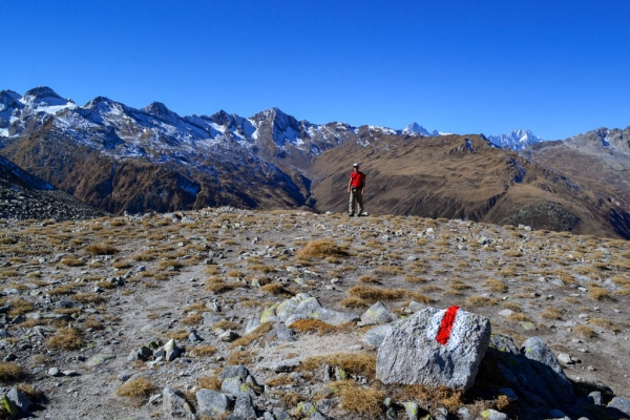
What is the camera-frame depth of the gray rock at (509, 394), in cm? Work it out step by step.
Edge pixels: (502, 387), (517, 399)
Actual size parallel to the image plane ≈ 38.6 cm
Apparent size = √((517 - 502)² + (399 - 387)²) = 19 px
Focal length ≈ 380 px
Distance = focal length × actual size / apparent size = 380 × 38.6 / 19 = 772.0 cm
